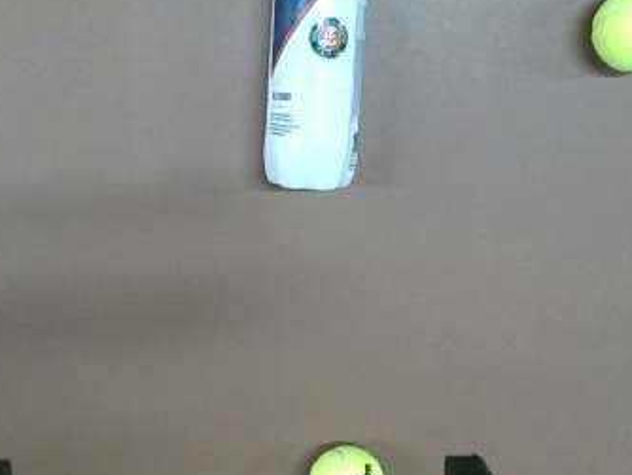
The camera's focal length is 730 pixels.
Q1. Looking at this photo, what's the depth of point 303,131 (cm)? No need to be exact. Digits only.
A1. 56

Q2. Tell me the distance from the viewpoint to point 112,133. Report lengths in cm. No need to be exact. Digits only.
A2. 61

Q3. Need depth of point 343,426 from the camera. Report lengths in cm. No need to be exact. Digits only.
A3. 68

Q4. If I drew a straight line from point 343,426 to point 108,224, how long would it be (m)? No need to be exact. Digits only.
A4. 0.28

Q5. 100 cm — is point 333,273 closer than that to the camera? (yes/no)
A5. yes

